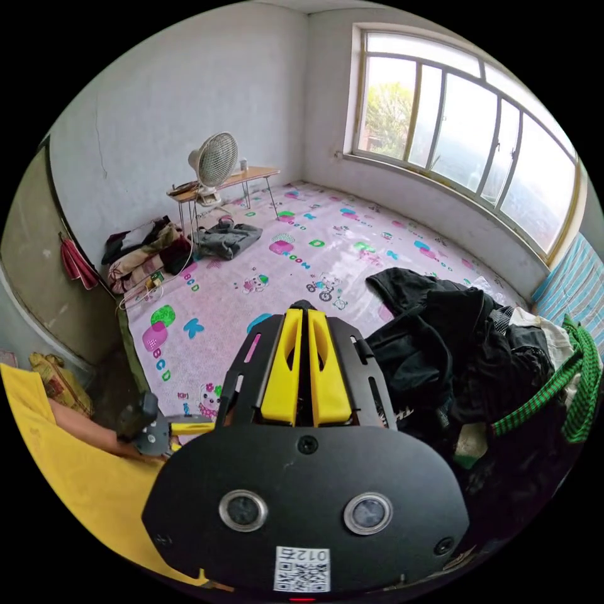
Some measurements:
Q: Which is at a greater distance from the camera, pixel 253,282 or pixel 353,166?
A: Pixel 353,166.
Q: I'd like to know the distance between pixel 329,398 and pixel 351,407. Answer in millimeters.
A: ~9mm.
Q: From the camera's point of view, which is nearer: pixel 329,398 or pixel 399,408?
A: Pixel 329,398.
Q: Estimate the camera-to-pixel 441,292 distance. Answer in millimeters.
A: ~627mm.
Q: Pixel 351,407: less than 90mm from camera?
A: Yes.
